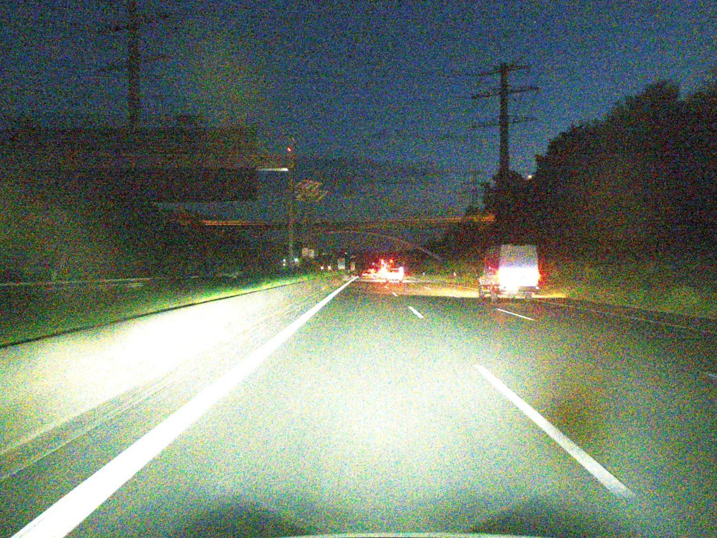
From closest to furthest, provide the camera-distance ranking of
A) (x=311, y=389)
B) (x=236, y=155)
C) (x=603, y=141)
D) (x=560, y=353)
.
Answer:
(x=311, y=389)
(x=560, y=353)
(x=236, y=155)
(x=603, y=141)

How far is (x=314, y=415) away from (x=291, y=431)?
2.43 ft

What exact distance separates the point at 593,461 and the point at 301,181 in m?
44.8

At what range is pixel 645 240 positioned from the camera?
45.4m

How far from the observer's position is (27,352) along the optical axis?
6725 millimetres

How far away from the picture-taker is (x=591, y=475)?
5304 millimetres

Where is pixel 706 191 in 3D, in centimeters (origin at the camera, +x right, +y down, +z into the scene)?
(2079, -442, 4257)

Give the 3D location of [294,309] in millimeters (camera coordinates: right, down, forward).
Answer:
(-2298, 1372, 26141)

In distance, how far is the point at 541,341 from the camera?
15377mm

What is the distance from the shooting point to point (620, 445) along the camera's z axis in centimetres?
626

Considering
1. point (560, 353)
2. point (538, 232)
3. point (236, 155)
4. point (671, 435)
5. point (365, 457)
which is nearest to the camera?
point (365, 457)

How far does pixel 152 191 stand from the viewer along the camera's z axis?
43.5m

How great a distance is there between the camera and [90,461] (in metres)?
5.71

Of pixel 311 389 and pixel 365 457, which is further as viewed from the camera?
pixel 311 389

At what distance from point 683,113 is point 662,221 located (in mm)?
14769

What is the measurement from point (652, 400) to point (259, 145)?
35649mm

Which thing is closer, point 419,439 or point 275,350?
point 419,439

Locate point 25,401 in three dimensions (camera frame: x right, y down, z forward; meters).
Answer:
(-2.96, 1.13, 6.56)

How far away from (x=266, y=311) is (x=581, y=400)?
14319 mm

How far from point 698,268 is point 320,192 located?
28.5 metres

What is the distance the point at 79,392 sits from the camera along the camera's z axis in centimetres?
760

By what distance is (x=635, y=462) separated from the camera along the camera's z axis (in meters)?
5.73

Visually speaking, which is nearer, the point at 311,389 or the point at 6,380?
the point at 6,380
